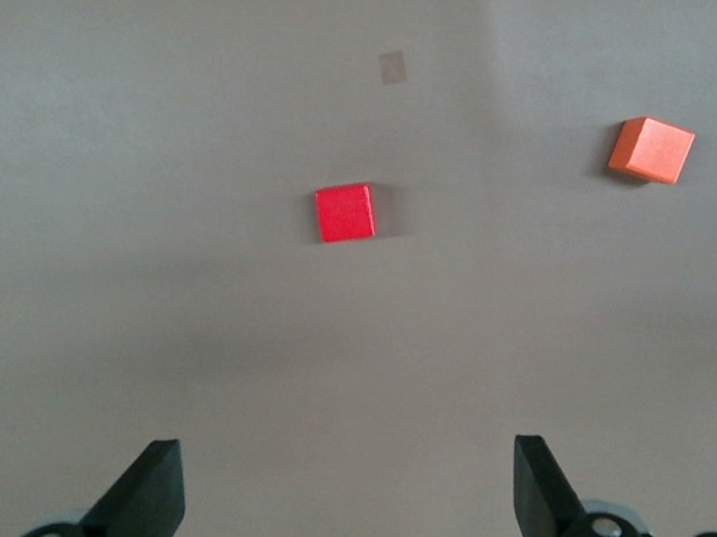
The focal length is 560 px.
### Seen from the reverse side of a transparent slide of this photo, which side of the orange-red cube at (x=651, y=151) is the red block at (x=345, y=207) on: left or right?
right

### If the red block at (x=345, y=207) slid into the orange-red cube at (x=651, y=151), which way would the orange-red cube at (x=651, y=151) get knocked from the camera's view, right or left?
right

